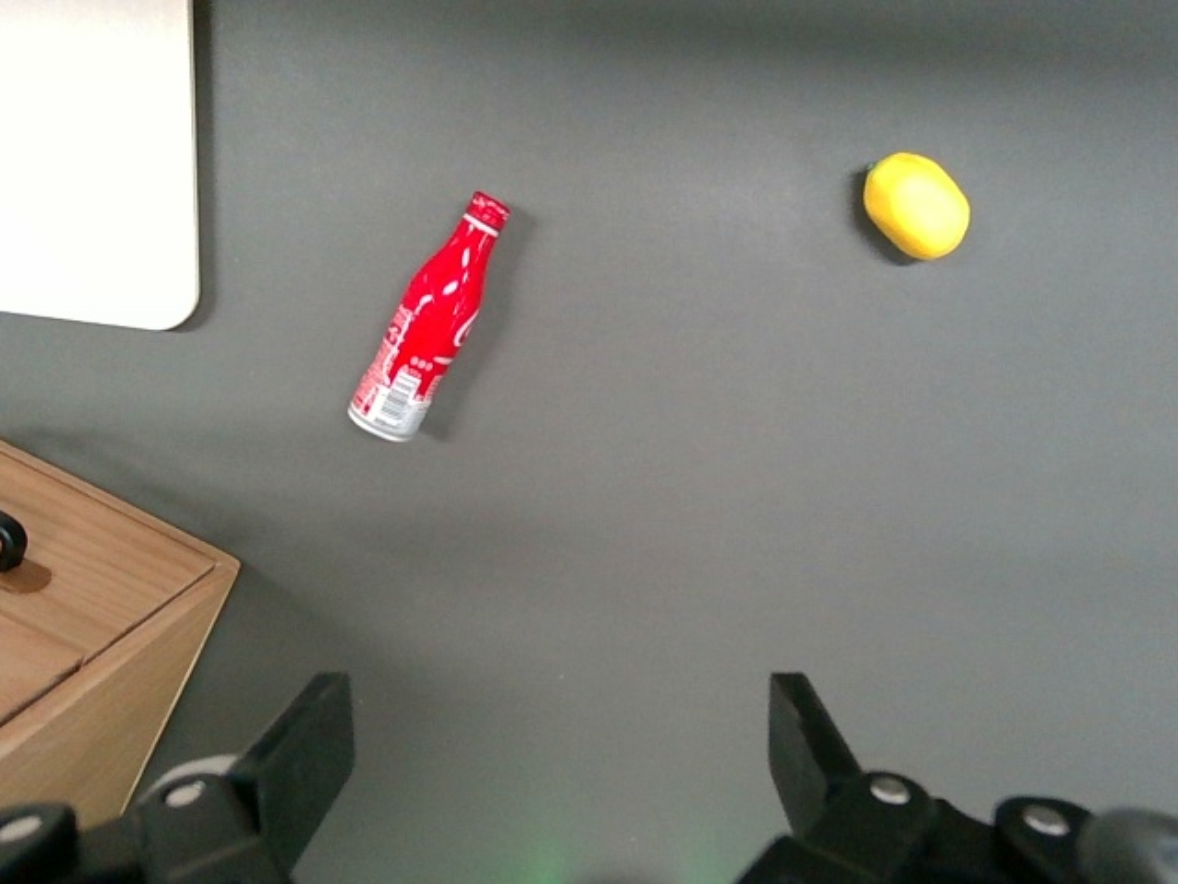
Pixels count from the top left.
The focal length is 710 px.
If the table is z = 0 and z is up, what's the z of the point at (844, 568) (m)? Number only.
0.000
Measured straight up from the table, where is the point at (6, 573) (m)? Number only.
0.115
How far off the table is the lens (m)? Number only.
0.548
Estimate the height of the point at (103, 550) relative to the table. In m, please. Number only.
0.059
